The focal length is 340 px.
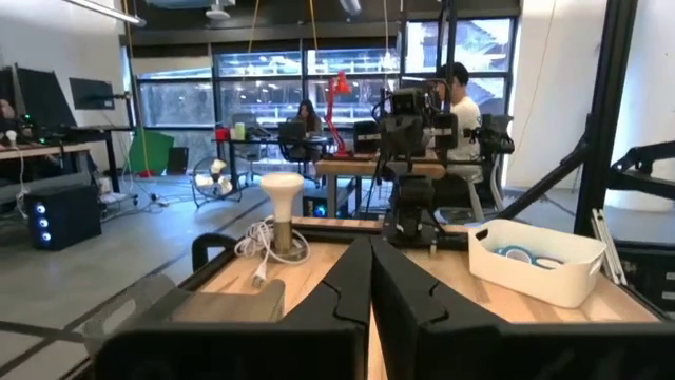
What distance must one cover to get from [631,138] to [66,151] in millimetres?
5764

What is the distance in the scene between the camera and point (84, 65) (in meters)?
4.655

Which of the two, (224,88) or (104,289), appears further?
(224,88)

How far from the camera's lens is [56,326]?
188.8 centimetres

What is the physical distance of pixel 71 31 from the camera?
176.77 inches

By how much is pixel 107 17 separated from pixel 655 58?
6.980 m

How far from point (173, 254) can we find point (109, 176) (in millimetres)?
2470

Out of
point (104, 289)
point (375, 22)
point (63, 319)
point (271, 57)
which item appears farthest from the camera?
point (271, 57)

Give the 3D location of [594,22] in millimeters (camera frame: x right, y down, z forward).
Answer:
(3021, -2023, 4006)

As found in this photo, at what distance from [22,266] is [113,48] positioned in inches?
150.79

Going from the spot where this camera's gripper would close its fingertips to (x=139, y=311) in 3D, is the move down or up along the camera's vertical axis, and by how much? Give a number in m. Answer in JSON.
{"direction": "down", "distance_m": 0.135}

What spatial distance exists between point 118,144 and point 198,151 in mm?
1130

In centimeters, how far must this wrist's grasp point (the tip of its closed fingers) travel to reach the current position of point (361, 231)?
73.6

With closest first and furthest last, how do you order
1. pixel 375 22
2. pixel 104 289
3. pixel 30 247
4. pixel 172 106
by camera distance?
1. pixel 104 289
2. pixel 30 247
3. pixel 375 22
4. pixel 172 106

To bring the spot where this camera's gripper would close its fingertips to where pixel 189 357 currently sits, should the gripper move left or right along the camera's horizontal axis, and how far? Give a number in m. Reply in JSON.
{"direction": "left", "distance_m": 0.026}

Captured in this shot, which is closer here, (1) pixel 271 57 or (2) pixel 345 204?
(2) pixel 345 204

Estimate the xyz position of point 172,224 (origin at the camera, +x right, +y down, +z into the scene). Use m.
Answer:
(-1.781, 0.329, 3.623)

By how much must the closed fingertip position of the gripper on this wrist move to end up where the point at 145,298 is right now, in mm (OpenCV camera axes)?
(-267, 119, 338)

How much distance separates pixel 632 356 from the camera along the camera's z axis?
36mm

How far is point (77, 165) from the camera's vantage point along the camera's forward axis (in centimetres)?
348.0

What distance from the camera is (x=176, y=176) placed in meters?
5.606

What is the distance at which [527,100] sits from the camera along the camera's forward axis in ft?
14.636

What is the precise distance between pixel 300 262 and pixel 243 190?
462.1 cm

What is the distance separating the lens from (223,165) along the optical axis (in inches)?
177.98

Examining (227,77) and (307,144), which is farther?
(227,77)

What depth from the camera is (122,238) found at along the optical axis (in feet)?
10.674

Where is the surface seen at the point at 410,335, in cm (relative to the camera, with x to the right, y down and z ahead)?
(1.4, 2.7, 6.6)
